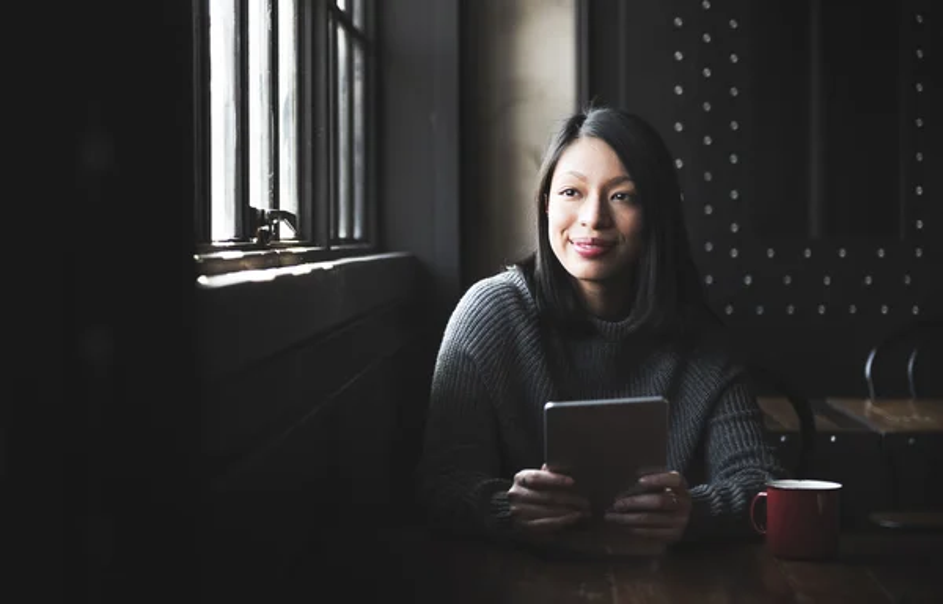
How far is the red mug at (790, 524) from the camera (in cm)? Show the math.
Opposite edges: (750, 519), (840, 519)
Real span ≈ 11.4 cm
Span in pixels = 840 - 750 = 90 px
Focal length ≈ 1350 px
Depth = focal length × real span / span in pixels = 1350 × 11.4 / 90 = 171.0 cm
